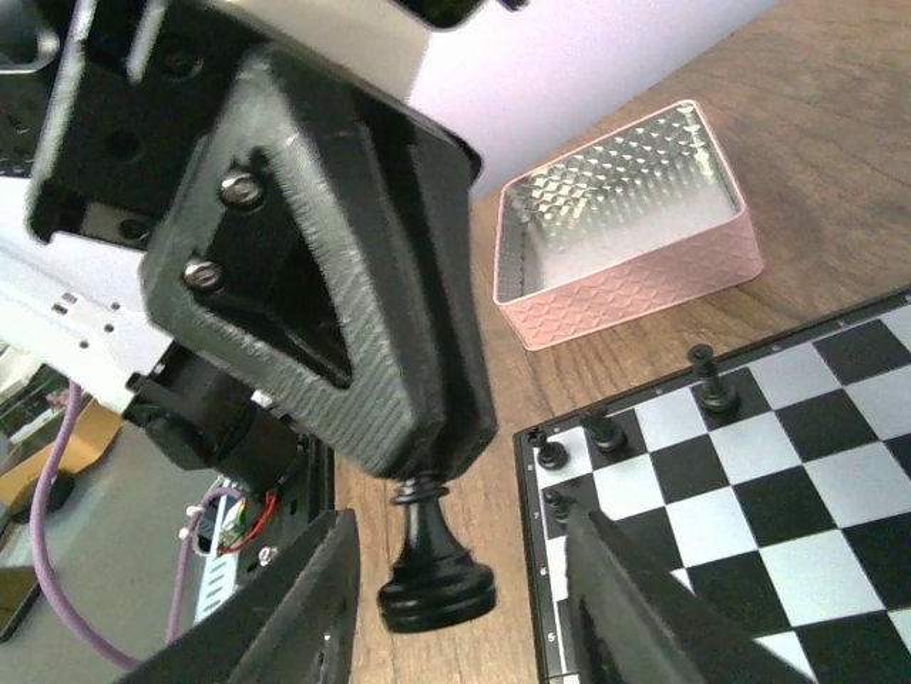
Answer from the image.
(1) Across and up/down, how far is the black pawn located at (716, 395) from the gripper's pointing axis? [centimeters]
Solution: Move the gripper 13.0 cm to the right and 7.1 cm down.
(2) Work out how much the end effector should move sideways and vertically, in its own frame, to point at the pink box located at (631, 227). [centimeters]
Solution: Aligning the claw with the pink box located at (631, 227) in the end effector's frame takes 13.8 cm to the right and 3.5 cm down.
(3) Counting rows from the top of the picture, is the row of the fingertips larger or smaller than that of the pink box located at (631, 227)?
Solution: The row number is larger for the fingertips.
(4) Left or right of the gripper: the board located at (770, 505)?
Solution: From what I can see, right.
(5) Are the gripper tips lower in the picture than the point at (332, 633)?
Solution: No.
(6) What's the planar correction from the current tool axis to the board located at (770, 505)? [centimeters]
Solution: To line the gripper up with the board located at (770, 505) in its own frame, it should move 13.7 cm to the right and 9.7 cm down.
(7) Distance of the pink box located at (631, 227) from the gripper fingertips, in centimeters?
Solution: Around 40.3 cm, I'd say.
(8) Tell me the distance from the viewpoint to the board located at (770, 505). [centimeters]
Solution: Roughly 24.3 cm from the viewpoint.
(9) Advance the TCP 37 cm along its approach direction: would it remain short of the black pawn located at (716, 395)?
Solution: no
